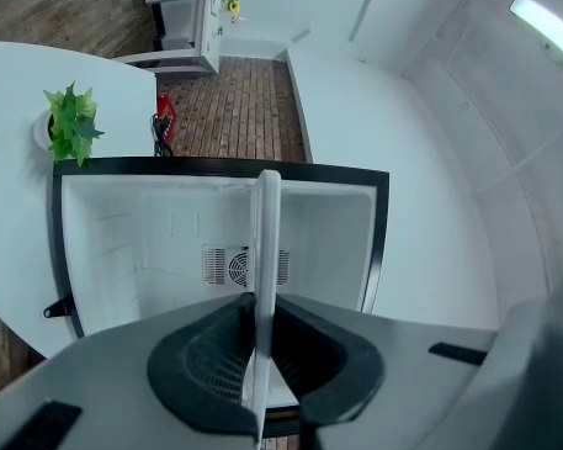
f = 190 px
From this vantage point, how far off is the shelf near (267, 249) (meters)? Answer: Somewhere near 0.091 meters.
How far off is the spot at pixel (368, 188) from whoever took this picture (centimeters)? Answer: Around 22.5 centimeters.
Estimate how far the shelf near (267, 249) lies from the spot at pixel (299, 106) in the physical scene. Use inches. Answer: The distance is about 56.4 inches.
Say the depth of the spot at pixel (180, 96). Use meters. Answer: It's roughly 1.152 meters from the lens.
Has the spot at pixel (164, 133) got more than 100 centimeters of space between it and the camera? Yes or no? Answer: no
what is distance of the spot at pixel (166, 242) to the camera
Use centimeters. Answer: Somewhere near 37.4 centimeters.
